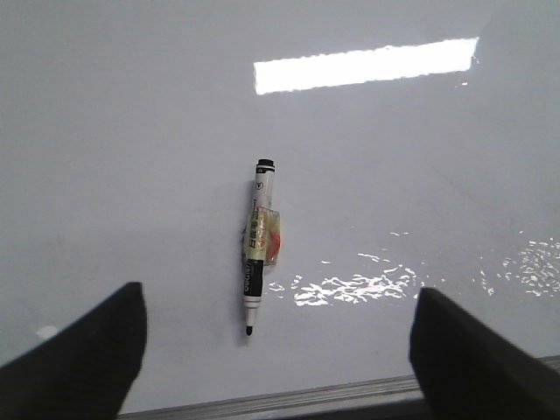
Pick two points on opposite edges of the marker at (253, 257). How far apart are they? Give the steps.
Actual span ~ 13.5 cm
Opposite edges: (246, 332), (264, 159)
Span in the image = sqrt((264 - 246)**2 + (332 - 159)**2) = 174 px
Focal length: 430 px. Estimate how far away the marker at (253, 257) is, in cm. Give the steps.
Distance = focal length * actual span / span in the image = 430 * 13.5 / 174 = 33.4 cm
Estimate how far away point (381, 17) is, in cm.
40.5
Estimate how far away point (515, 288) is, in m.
0.37
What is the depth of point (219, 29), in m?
0.39
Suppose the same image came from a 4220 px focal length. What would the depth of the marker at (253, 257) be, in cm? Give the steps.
Distance = focal length * actual span / span in the image = 4220 * 13.5 / 174 = 327.4 cm
